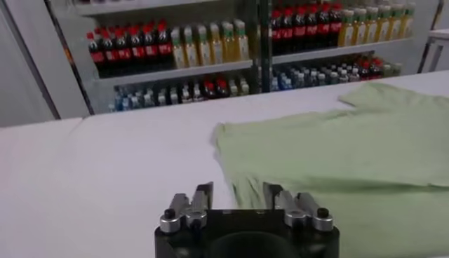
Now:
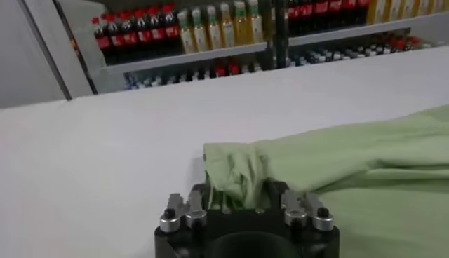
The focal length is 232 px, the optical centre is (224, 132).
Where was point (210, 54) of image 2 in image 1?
[200, 70]
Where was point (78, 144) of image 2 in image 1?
[109, 158]
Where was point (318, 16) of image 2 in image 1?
[297, 39]
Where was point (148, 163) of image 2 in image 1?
[177, 172]
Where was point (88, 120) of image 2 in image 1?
[111, 136]
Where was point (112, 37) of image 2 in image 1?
[107, 52]
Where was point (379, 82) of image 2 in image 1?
[350, 105]
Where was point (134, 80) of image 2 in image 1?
[124, 92]
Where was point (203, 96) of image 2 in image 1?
[210, 115]
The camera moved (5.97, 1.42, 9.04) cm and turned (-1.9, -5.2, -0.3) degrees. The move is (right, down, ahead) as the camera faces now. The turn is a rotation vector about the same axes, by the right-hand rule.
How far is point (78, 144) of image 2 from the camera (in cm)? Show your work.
Match in image 1: (109, 158)
Lens distortion: small
With the camera's turn undone = (109, 158) rotated by (1.9, 5.2, 0.3) degrees = (134, 149)
Disparity in x = 134 - 78 = 56 px
Pixels from centre = 134 - 224 = -90 px
Depth = (focal length * move right - pixels from centre * move ahead) / disparity = (232 * 5.97 - (-90) * 9.04) / 56 = (1385.04 - (-813.6)) / 56 = 2198.64 / 56 = 39.3 cm
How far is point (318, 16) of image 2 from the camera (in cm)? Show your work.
Match in image 1: (297, 39)
Lens distortion: small
With the camera's turn undone = (297, 39) rotated by (1.9, 5.2, 0.3) degrees = (323, 27)
Disparity in y = 27 - 16 = 11 px
Pixels from centre = 27 - 132 = -105 px
Depth = (focal length * move down - pixels from centre * move ahead) / disparity = (232 * 1.42 - (-105) * 9.04) / 11 = (329.44 - (-949.2)) / 11 = 1278.64 / 11 = 116.2 cm
